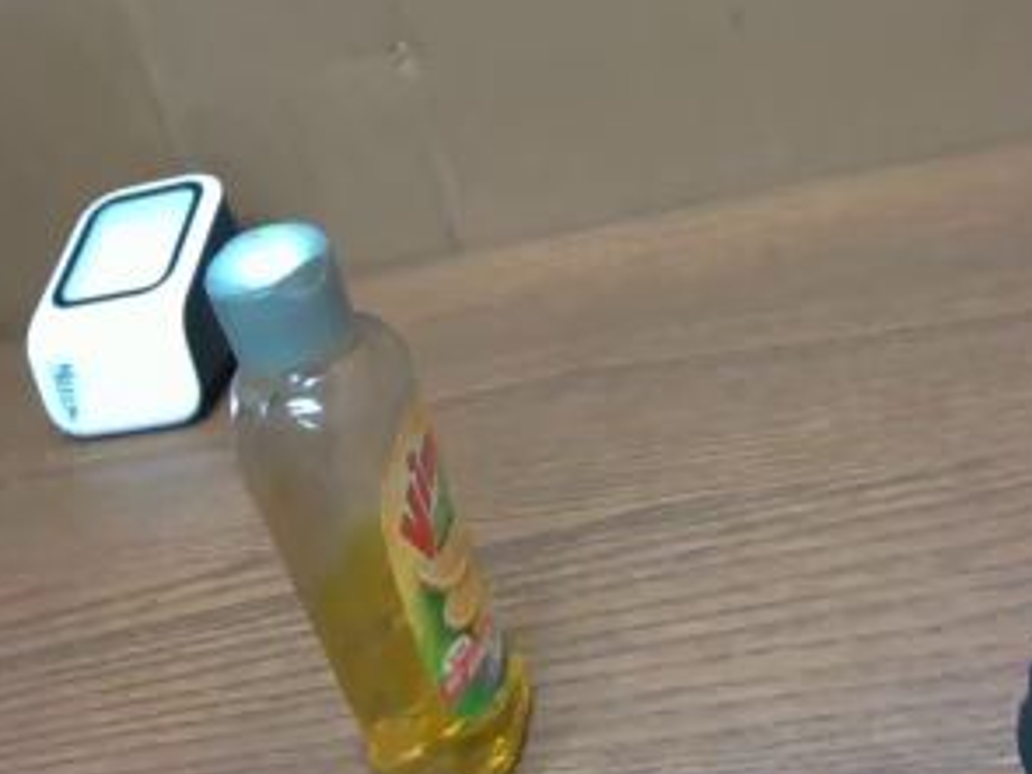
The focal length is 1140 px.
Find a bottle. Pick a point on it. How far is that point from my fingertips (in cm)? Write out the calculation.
Where the fingertips would meet: at (480, 693), depth ≈ 9.5 cm
Bottle: at (341, 467), depth ≈ 27.4 cm
Ahead = object depth - fingertip depth = 27.4 - 9.5 = 17.9 cm
Right of the fingertips ≈ -3.4 cm
Down from the fingertips ≈ 1.1 cm
Total distance = sqrt(ahead^2 + right^2 + down^2) = sqrt(17.9^2 + (-3.4)^2 + 1.1^2) = 18.3 cm
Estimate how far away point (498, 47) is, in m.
0.60
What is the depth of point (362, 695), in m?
0.30
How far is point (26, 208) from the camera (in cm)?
69.6
